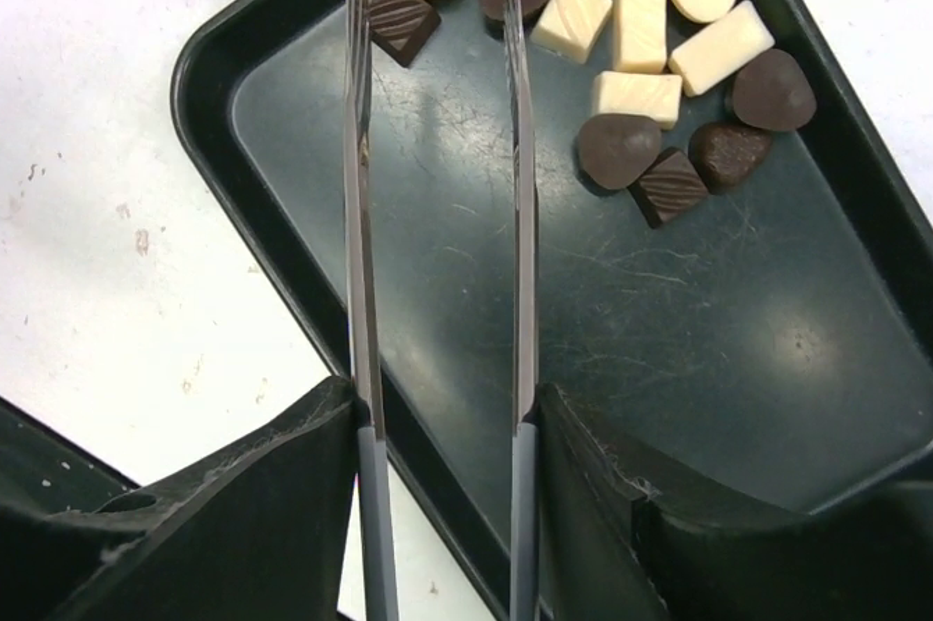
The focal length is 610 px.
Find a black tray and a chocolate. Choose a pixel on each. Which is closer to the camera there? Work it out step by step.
Black tray: pixel (766, 334), depth: about 27.1 cm
Chocolate: pixel (774, 103), depth: about 24.3 cm
Compare the depths: 24.3 < 27.1
Closer to the camera: chocolate
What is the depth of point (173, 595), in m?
0.055
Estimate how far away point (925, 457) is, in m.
0.270
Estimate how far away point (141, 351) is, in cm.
29.3
